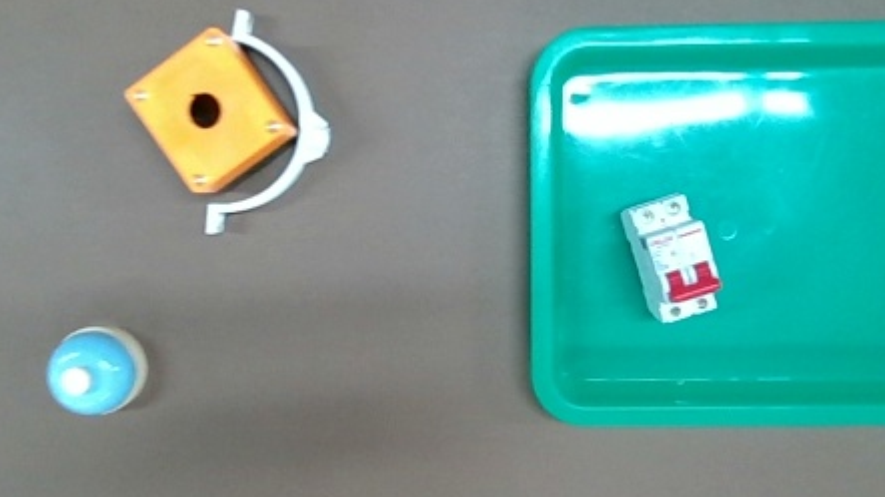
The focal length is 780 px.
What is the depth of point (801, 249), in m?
0.53
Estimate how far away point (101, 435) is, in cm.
57.5
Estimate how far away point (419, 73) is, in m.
0.53
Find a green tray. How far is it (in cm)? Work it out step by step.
Pixel: (791, 37)
Opposite edges: (793, 25), (793, 425)
Size in pixels = 425 - 25 = 400 px
True size ≈ 26.4 cm
Depth = focal length · true size / size in pixels = 780 · 26.4 / 400 = 51.5 cm
